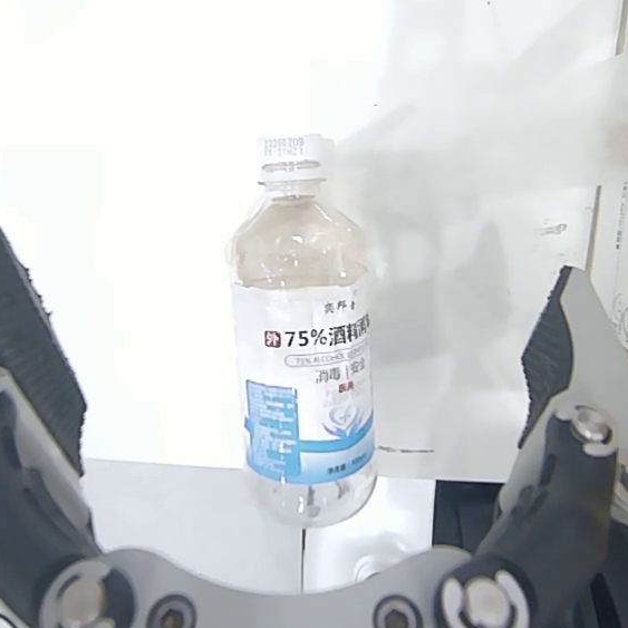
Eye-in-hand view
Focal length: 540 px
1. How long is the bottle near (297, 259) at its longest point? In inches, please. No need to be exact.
approx. 7 inches
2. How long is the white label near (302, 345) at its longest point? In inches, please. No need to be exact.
approx. 3 inches
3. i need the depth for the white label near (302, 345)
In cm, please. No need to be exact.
approx. 22 centimetres
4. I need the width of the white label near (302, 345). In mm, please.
approx. 55 millimetres
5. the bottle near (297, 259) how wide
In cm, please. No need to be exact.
approx. 6 centimetres
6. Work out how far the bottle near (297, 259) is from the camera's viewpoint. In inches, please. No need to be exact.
approx. 8 inches
